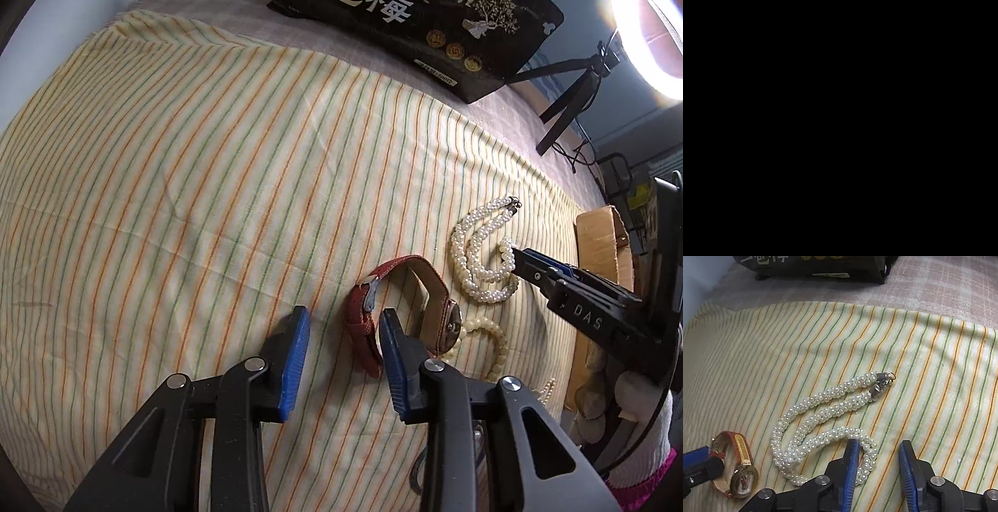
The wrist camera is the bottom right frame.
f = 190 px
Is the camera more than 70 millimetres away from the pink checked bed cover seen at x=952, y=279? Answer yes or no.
yes

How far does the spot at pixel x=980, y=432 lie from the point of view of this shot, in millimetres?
Roughly 96 millimetres from the viewpoint.

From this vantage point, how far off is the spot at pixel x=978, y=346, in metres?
About 0.114 metres.

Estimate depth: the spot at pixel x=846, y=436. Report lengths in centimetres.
Estimated at 12.5 centimetres.

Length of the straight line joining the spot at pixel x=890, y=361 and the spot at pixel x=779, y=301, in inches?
Around 6.1 inches, point to point.

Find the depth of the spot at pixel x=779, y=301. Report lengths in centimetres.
Estimated at 20.5 centimetres.

